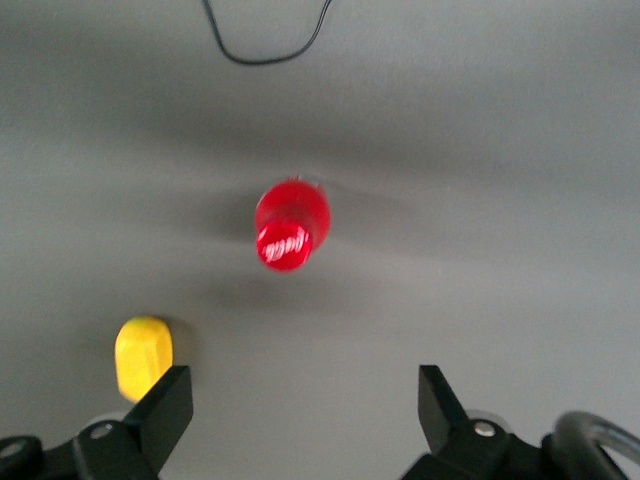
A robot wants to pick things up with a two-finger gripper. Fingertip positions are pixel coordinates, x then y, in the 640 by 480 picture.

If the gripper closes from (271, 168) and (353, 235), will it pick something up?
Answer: No

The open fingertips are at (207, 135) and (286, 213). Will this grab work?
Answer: No

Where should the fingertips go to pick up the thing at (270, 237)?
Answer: [[250, 204], [333, 236]]

